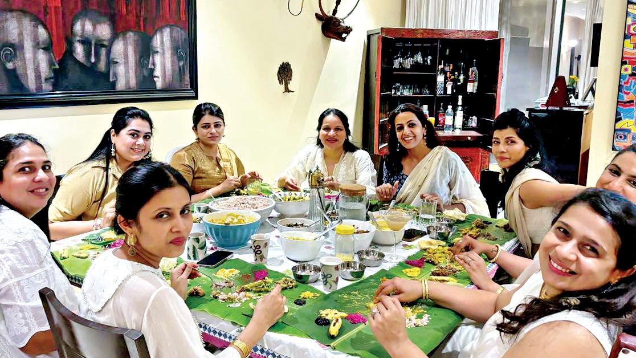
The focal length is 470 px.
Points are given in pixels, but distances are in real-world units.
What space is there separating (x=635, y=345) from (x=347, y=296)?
0.82m

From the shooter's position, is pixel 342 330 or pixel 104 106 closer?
pixel 342 330

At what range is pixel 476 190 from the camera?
2959 millimetres

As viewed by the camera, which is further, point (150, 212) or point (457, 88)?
point (457, 88)

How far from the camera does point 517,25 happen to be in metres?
5.98

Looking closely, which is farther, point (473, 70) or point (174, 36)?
point (473, 70)

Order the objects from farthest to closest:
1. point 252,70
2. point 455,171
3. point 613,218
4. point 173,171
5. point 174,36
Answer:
point 252,70, point 174,36, point 455,171, point 173,171, point 613,218

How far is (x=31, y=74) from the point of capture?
9.38 feet

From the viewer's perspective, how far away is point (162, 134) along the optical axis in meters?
3.74

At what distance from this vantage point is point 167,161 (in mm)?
3272

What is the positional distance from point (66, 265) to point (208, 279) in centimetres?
57

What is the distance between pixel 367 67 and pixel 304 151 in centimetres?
287

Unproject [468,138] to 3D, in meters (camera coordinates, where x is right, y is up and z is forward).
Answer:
(1.78, 0.49, 5.69)

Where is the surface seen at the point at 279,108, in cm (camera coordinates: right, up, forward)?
(-40, 73, 484)

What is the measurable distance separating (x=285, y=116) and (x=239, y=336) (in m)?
3.80

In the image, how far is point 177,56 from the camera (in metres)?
3.72

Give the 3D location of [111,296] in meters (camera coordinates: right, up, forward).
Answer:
(-0.50, -0.29, 1.15)

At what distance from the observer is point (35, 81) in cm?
288

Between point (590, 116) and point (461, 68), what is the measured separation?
1740 mm

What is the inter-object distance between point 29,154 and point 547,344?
150cm

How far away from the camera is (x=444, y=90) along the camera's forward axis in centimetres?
597

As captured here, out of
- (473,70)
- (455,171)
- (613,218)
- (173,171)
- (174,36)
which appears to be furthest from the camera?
(473,70)

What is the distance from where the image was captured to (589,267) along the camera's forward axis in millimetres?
1068
